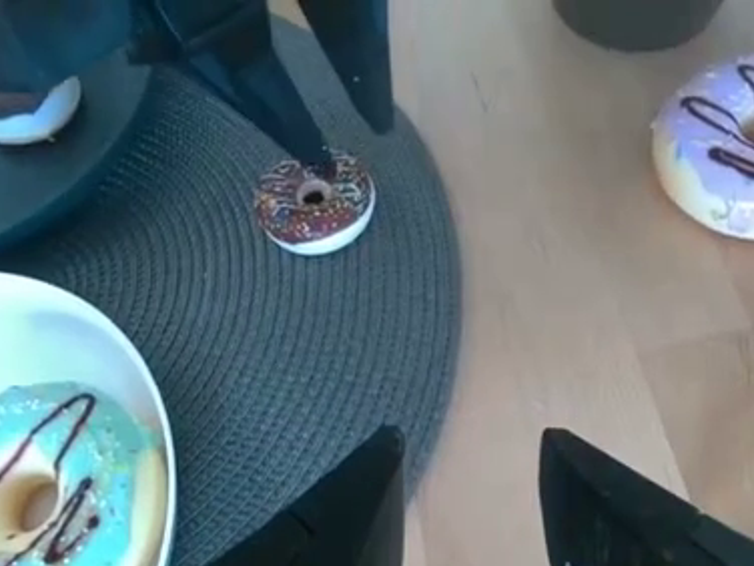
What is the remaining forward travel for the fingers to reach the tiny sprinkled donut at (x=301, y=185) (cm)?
18.6
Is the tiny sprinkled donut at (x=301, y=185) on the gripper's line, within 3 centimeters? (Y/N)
N.
